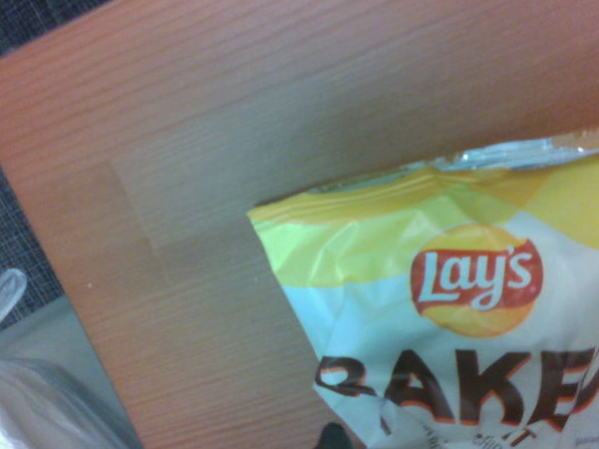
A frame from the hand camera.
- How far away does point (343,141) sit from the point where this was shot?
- 15.3 centimeters
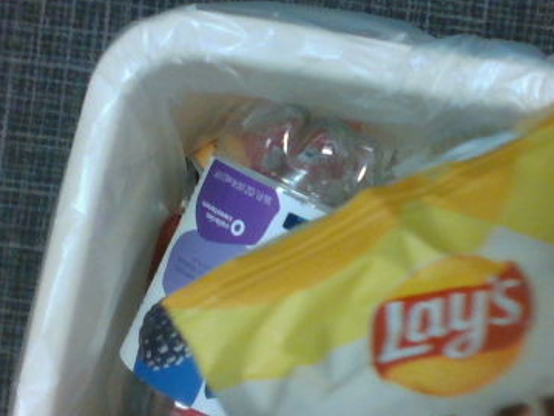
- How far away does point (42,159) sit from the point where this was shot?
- 32.5 centimeters
